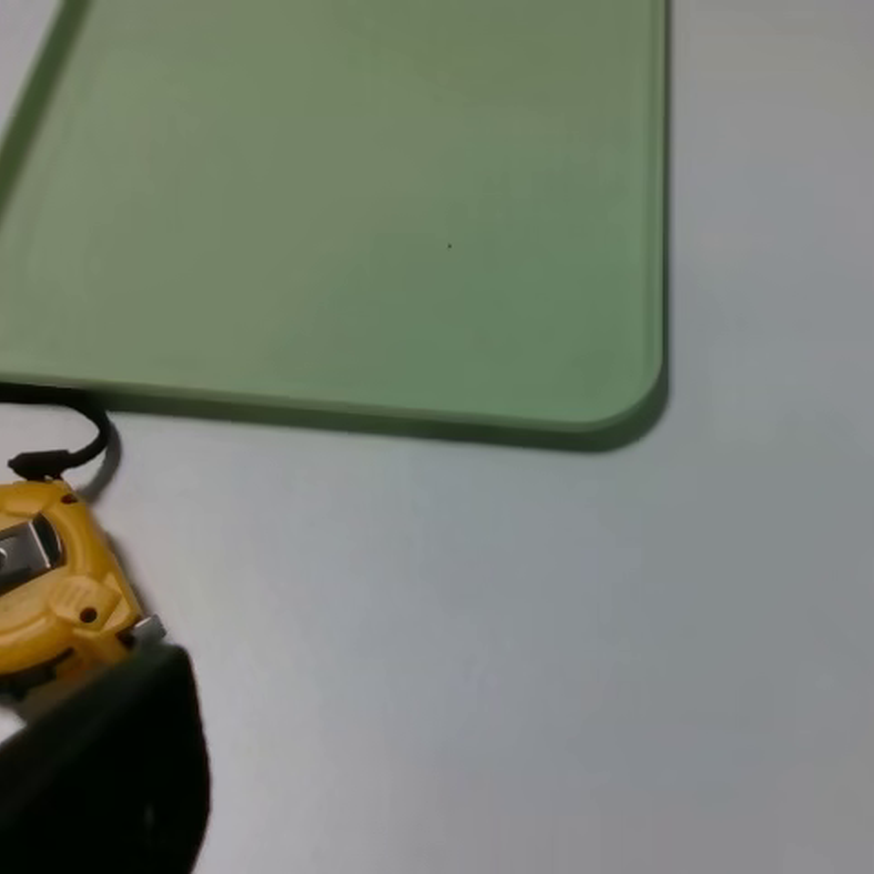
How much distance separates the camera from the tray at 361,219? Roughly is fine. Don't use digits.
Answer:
Four hundred fifty-nine millimetres.
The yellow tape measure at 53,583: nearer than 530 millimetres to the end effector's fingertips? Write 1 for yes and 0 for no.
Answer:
1
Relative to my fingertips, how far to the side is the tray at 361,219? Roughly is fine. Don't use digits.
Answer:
Left: ninety-six millimetres.
